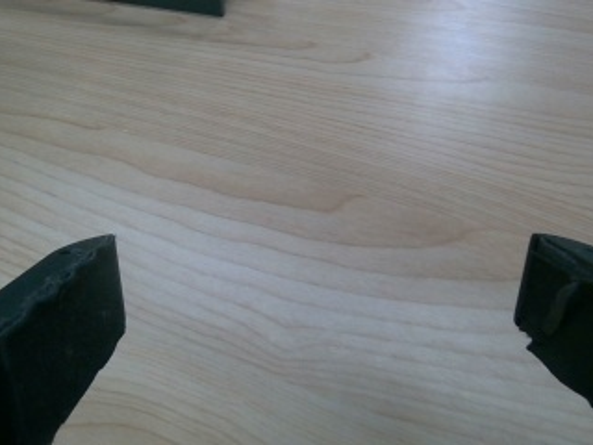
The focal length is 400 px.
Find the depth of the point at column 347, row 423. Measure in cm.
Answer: 13.7 cm
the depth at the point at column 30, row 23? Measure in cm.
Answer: 24.9 cm
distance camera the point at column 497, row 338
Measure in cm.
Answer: 15.1 cm
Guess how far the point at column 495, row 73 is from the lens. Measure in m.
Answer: 0.222 m
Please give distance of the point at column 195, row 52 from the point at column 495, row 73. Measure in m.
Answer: 0.169 m
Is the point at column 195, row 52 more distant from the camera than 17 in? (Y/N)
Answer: N
